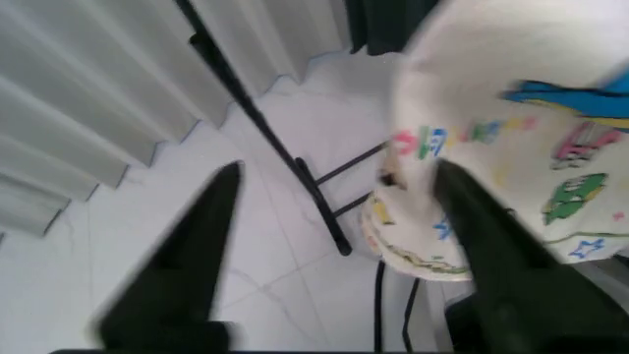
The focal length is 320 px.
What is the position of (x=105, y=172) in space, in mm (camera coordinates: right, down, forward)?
(-903, -27, 1379)

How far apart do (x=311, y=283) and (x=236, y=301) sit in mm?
267

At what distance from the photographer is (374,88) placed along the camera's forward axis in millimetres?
1293

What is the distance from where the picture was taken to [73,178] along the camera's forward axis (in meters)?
1.340

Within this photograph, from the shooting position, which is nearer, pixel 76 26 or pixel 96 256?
pixel 76 26

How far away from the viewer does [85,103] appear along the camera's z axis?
3.766ft

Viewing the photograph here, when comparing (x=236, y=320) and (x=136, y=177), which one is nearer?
(x=236, y=320)

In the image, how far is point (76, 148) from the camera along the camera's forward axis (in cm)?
124.7

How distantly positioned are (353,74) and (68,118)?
1.090 m

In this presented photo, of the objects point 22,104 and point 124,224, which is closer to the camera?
point 22,104

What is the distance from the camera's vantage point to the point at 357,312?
0.957m

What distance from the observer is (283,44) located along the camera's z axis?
4.092 ft

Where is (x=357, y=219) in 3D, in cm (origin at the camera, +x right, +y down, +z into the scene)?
(14.9, 13.8, 107.5)

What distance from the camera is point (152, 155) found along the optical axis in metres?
1.450

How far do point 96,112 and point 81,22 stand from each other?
35.2 centimetres

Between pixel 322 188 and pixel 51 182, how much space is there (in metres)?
1.126

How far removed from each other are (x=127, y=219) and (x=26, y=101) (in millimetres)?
552

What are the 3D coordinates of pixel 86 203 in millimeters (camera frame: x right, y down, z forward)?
(-1032, 111, 1443)

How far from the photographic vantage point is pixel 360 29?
2.665 feet

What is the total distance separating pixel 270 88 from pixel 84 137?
0.768 metres

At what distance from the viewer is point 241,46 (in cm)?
122.4
